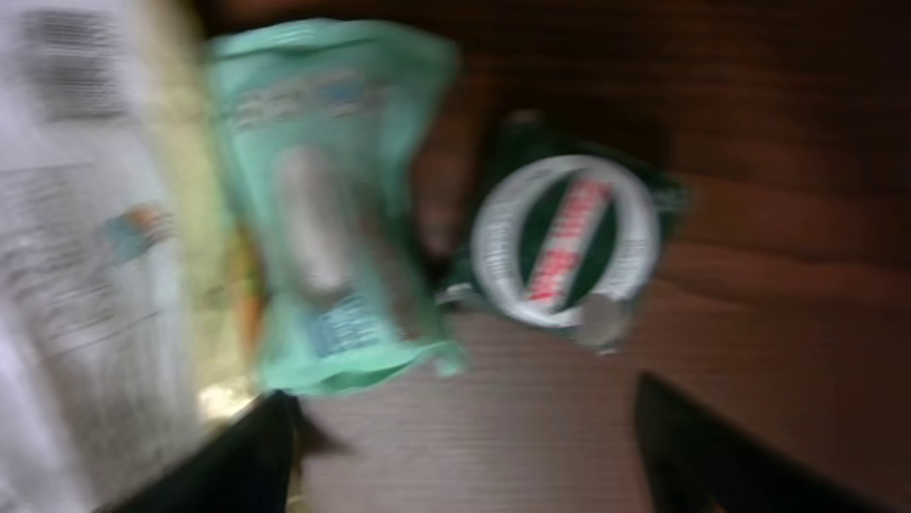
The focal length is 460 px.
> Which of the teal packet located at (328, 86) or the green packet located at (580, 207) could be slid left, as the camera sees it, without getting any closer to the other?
the teal packet
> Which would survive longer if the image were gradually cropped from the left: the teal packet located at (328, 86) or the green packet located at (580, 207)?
the green packet
